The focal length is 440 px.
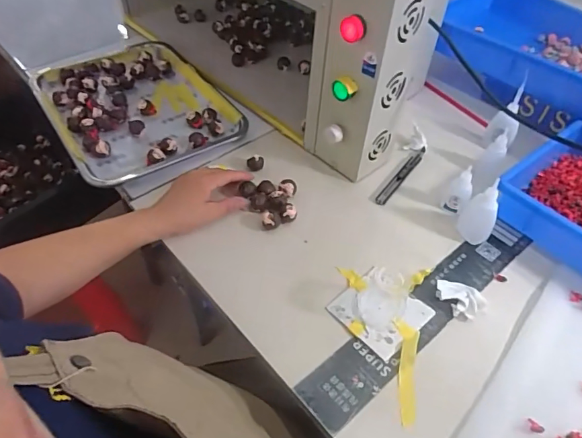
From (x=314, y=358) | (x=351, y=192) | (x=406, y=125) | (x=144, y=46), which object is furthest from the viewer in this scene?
(x=144, y=46)

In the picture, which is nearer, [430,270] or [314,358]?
[314,358]

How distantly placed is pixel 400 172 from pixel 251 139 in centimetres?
23.9

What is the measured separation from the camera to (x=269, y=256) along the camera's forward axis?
56.5 centimetres

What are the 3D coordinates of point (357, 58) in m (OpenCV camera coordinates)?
(0.080, -0.193, 0.535)

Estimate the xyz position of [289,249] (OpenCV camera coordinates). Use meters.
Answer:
(-0.001, 0.039, 0.574)

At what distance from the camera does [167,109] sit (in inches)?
29.56

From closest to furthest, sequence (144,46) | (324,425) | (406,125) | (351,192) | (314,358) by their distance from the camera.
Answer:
1. (324,425)
2. (314,358)
3. (351,192)
4. (406,125)
5. (144,46)

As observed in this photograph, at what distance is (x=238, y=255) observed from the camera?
56.3 centimetres

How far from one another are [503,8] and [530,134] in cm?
34.5

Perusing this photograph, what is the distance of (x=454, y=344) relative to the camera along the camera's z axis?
49.1 cm

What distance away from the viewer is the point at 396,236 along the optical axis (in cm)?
59.3

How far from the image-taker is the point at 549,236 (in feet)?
1.866

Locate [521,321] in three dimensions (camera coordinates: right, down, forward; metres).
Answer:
(0.266, 0.118, 0.510)

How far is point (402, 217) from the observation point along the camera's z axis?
62.0 cm

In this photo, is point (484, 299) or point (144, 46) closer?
point (484, 299)

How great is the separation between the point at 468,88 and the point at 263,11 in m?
0.458

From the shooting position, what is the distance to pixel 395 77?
555mm

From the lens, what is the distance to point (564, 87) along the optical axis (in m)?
0.686

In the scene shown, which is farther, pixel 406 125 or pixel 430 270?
pixel 406 125

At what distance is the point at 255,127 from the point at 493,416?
0.522 meters

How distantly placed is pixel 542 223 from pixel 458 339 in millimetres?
199

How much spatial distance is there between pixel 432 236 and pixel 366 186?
0.120m
